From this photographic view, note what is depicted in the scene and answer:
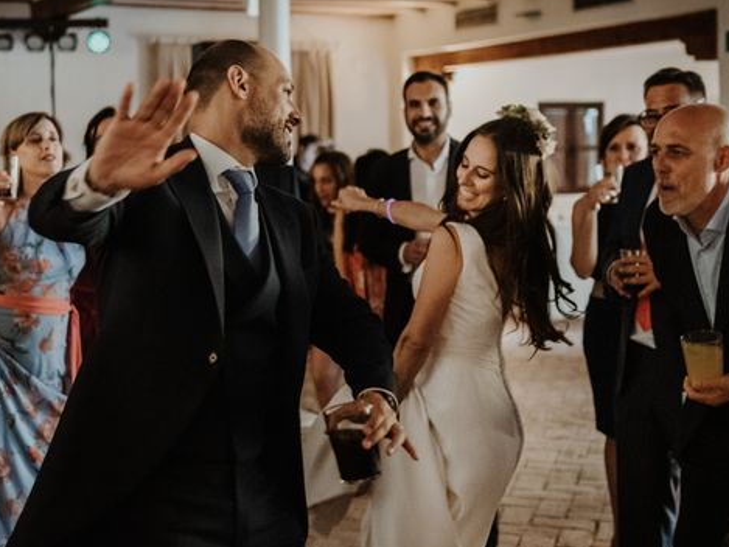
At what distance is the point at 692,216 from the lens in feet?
9.13

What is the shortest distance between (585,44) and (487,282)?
8.53m

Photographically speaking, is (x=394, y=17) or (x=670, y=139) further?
(x=394, y=17)

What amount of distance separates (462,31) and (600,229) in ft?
29.0

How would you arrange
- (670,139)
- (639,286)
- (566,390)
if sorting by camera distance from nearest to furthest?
(670,139) < (639,286) < (566,390)

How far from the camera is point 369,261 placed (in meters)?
4.86

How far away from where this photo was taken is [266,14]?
798 cm

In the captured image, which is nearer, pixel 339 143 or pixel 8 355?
pixel 8 355

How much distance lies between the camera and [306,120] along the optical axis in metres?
13.6

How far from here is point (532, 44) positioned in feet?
39.1

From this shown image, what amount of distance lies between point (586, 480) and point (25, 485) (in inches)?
114

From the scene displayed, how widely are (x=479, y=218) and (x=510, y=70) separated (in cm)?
1174

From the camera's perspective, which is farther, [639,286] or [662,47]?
[662,47]

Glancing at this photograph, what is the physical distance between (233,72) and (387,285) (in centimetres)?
254

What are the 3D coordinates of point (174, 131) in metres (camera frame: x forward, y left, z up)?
(1.66, 0.29, 0.22)

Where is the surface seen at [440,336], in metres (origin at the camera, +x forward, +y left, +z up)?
(3.17, -0.22, -0.18)

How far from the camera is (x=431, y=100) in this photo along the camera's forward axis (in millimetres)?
4453

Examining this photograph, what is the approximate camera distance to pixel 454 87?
569 inches

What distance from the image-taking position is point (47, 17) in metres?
11.7

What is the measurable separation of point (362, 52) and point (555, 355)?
21.0 feet

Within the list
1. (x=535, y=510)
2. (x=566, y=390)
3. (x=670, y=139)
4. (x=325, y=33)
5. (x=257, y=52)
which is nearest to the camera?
(x=257, y=52)

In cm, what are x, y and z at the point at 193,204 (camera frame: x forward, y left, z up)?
(189, 30, 12)

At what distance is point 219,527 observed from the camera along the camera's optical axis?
75.6 inches
